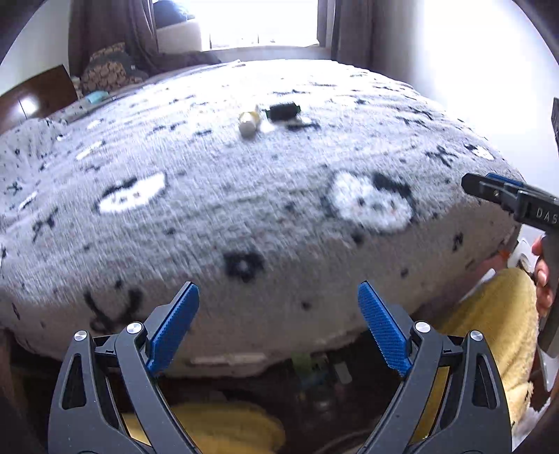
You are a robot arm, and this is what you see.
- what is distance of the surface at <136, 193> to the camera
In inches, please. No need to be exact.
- Roughly 8 in from the viewpoint.
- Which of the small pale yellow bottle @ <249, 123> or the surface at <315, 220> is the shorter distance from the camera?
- The surface at <315, 220> is closest.
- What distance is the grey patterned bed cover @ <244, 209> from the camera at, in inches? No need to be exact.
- About 7 in from the camera.
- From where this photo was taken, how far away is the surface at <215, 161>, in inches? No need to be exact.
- Around 9 in.
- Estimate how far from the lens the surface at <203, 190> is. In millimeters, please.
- It's roughly 192 mm from the lens.
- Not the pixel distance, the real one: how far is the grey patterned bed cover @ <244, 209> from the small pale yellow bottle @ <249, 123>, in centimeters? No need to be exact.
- approx 15 cm
